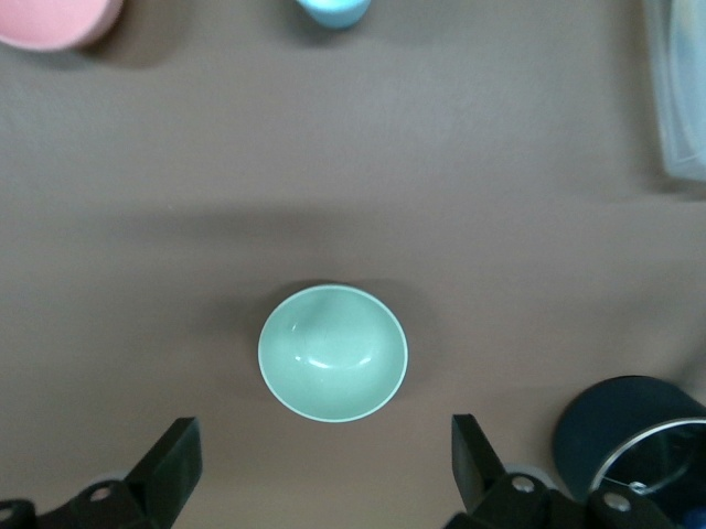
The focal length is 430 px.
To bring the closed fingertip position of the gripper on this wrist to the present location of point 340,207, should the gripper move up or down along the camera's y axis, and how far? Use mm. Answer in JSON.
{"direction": "up", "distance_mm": 114}

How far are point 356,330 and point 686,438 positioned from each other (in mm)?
304

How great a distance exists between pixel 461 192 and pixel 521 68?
0.378ft

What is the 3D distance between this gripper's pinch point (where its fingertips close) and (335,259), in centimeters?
25.7

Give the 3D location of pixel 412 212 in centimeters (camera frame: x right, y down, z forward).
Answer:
(5.2, -5.0, 39.9)

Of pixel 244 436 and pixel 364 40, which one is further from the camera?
pixel 244 436

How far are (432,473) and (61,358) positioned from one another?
1.368 feet

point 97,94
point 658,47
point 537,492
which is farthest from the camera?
point 97,94

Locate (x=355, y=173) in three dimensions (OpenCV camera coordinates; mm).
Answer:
(0, -85, 391)

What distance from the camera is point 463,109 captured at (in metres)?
0.375

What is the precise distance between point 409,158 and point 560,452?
1.101 feet

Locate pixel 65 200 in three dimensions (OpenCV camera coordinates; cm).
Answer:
(-27.5, -6.3, 40.1)

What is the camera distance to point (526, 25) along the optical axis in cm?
35.7

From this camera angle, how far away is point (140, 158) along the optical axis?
0.390m

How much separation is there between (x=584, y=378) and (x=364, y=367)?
0.747 ft

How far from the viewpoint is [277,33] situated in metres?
0.362

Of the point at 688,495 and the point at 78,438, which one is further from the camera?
the point at 78,438

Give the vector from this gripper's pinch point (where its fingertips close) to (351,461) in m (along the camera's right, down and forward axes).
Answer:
(0.006, 0.156, 0.305)

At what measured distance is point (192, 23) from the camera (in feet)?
1.185

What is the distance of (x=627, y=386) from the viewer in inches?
16.54

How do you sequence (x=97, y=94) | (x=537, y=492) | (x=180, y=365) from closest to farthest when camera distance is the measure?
(x=537, y=492) → (x=97, y=94) → (x=180, y=365)

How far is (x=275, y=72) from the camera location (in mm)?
370

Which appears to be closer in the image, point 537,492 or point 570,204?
point 537,492

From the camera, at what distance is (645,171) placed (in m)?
0.385

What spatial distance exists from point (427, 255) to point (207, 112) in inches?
9.41

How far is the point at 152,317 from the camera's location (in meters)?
0.430

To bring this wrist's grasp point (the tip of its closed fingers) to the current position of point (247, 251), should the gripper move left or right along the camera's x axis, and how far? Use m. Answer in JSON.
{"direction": "left", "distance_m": 0.093}
